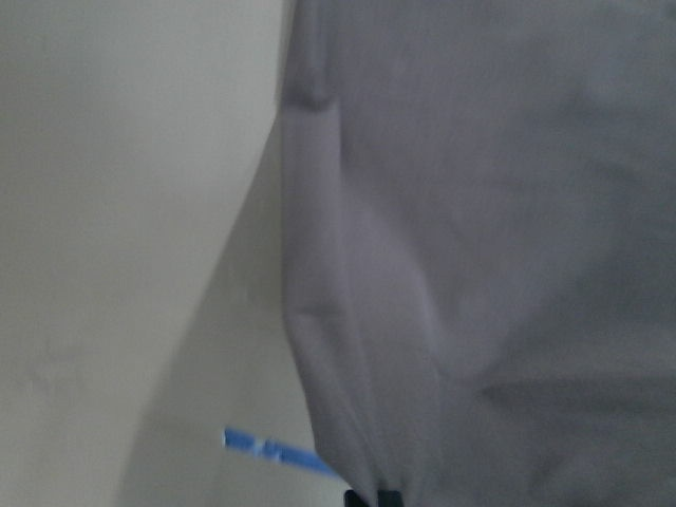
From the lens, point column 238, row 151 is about 297 mm away.
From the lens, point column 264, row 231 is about 298 mm away.
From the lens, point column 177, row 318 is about 291 mm away.
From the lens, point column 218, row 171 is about 295 mm away.
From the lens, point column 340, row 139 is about 320 mm away.
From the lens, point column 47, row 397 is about 276 mm away.
